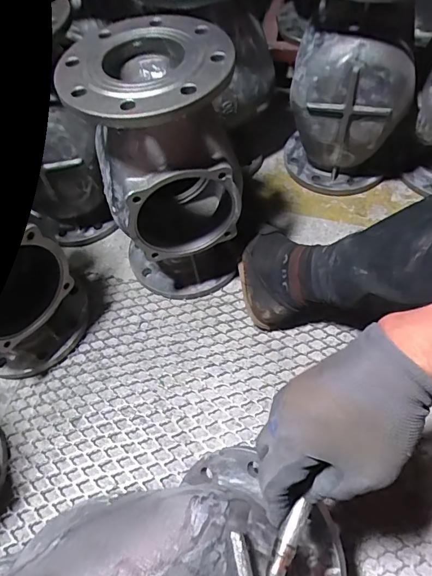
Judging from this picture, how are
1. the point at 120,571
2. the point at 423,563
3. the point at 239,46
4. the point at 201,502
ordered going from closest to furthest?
the point at 120,571 < the point at 201,502 < the point at 423,563 < the point at 239,46

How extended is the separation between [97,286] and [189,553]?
564mm

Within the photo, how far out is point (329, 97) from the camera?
69.6 cm

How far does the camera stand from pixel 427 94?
0.720 meters

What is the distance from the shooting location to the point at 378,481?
269 mm

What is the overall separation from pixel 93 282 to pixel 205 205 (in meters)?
0.251

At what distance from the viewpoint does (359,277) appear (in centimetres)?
56.5

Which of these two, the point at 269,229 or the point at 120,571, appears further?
the point at 269,229

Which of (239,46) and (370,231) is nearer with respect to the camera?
(370,231)

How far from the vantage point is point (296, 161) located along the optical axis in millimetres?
922

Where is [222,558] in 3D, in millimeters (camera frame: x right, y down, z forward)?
(5, 185, 294)

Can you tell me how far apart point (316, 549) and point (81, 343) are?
0.466 m

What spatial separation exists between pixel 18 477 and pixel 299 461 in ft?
1.630

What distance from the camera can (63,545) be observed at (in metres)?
0.308

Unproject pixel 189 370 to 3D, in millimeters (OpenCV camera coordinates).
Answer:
(-42, 131, 687)

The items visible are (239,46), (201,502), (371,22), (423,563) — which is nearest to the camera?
(201,502)

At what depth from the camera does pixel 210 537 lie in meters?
0.297

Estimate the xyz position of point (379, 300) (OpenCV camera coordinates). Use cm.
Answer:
(21.0, 1.6, 55.2)

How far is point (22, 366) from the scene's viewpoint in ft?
2.260

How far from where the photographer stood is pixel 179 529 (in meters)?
0.292

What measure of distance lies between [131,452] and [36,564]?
33.1 cm

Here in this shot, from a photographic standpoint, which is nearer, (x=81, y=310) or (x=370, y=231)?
(x=370, y=231)

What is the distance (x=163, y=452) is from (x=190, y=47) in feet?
1.755
